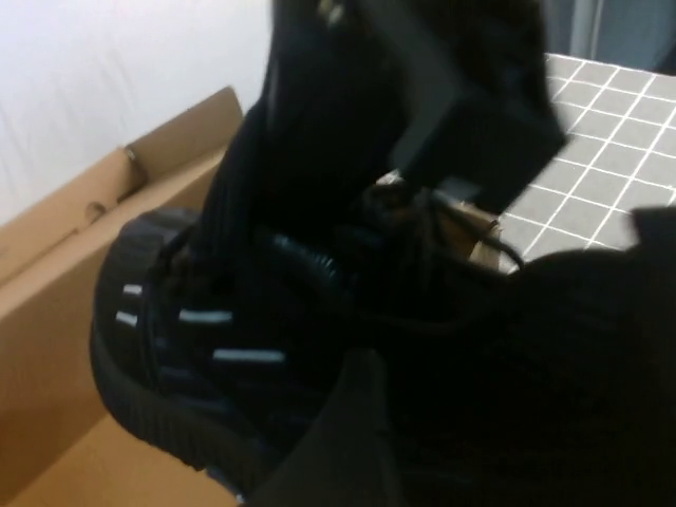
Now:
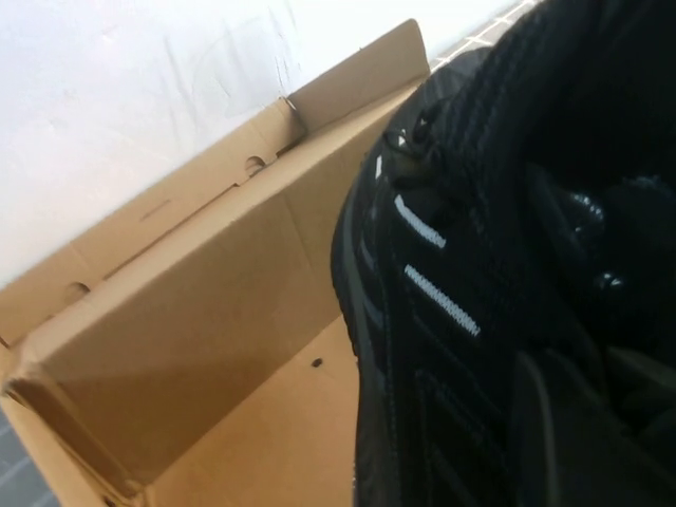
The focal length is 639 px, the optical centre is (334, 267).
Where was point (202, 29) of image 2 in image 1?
[34, 87]
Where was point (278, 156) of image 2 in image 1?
[118, 202]
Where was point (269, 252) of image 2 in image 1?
hidden
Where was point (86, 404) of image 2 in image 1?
out of view
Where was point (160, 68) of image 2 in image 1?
out of view
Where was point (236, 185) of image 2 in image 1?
[75, 231]
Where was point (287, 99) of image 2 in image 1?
[125, 149]
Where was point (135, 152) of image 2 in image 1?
out of view
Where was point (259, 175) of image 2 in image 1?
[99, 222]
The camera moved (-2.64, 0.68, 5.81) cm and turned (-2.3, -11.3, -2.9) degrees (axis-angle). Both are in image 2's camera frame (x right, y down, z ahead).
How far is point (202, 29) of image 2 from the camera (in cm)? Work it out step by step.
Match in image 1: (34, 87)
Lens distortion: small
Without the rotation = (34, 87) rotated by (2.3, 11.3, 2.9) degrees = (183, 61)
Shift in y = 61 − 29 = 32 px
Pixels from centre = 61 − 267 = -206 px
Depth = (focal length × move down − pixels from centre × move ahead) ÷ shift = (639 × 0.68 − (-206) × 5.81) ÷ 32 = (434.52 − (-1196.86)) ÷ 32 = 1631.38 ÷ 32 = 51.0 cm
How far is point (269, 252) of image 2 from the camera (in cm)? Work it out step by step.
Match in image 1: hidden, so can't triangulate
Estimated depth ≈ 39.3 cm
